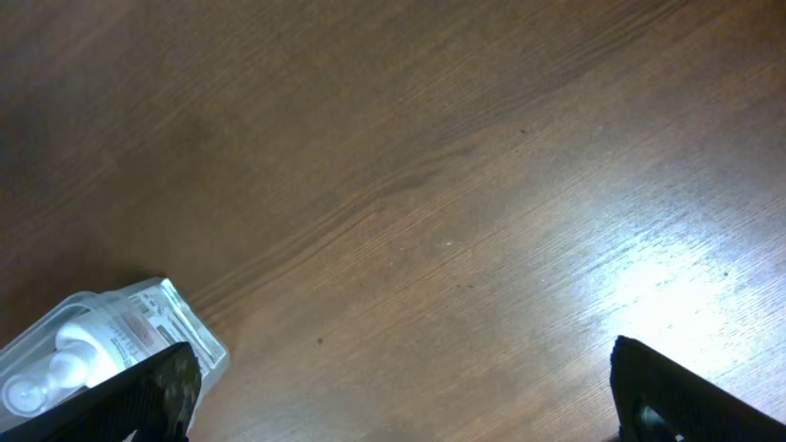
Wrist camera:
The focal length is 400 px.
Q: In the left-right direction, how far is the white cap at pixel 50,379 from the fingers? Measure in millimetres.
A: Approximately 236 mm to the left.
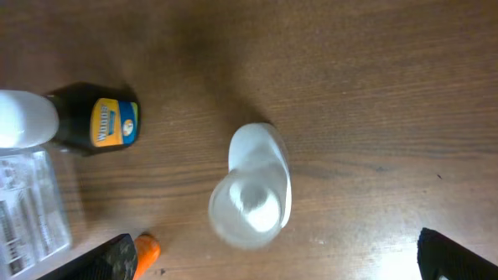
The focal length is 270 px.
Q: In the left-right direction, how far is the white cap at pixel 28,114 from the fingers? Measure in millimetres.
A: Approximately 123 mm to the left.
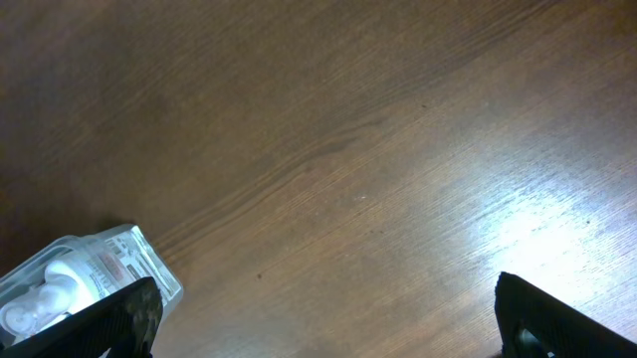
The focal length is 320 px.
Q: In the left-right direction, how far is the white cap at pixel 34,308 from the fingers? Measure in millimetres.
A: Approximately 242 mm to the left.
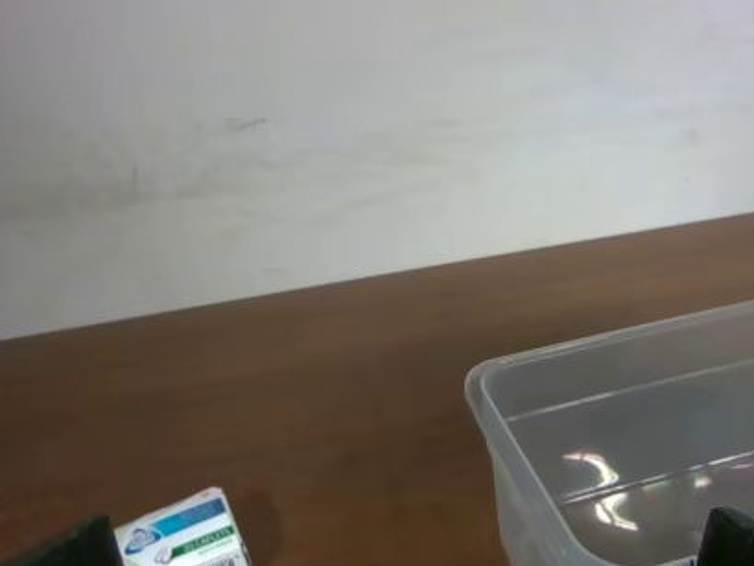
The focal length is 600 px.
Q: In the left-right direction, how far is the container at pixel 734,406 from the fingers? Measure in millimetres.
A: Approximately 174 mm to the right.
